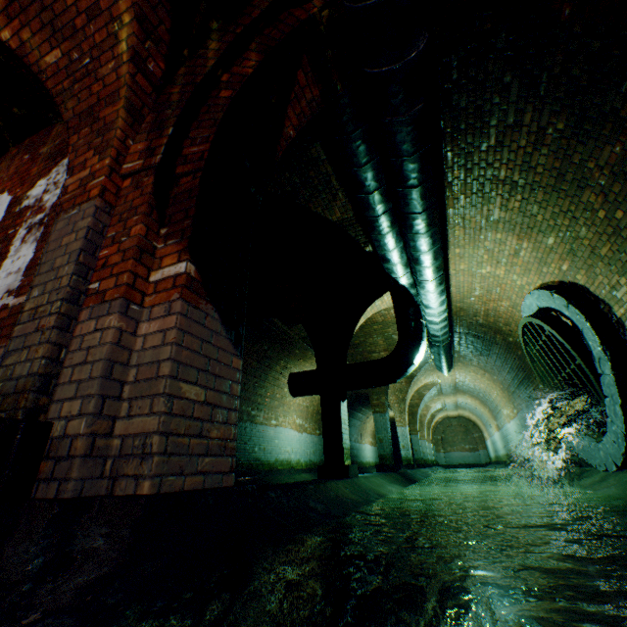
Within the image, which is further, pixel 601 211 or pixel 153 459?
pixel 601 211

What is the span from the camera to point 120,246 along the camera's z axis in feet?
6.76

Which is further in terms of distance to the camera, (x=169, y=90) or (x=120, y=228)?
(x=169, y=90)

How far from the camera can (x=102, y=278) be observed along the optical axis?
1992 millimetres

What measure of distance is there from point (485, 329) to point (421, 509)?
7459 mm

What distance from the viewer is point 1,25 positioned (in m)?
2.85

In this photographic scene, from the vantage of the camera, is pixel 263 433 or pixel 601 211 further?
pixel 263 433

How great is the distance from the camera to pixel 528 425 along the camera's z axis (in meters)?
11.4

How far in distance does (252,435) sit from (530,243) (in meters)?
10.6

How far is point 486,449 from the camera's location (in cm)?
2967

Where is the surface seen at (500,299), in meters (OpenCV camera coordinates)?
(4.71, -0.36, 7.91)

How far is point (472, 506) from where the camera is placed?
5.20 meters

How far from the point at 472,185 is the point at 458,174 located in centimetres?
34

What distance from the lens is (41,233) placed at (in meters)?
2.91

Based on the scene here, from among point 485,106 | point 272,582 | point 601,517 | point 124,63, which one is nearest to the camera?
point 272,582

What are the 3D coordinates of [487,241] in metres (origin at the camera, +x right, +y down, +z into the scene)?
(3.46, -1.43, 6.25)

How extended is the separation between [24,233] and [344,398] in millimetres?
5680

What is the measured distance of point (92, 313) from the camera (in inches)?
73.9

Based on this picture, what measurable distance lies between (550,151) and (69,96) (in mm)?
5365

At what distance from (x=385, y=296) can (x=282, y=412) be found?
8.54 metres

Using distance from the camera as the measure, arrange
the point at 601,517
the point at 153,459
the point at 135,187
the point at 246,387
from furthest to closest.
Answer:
the point at 246,387 > the point at 601,517 > the point at 135,187 > the point at 153,459

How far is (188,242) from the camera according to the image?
2.05m

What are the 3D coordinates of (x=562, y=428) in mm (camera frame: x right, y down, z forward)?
(6297, 2907, 7918)
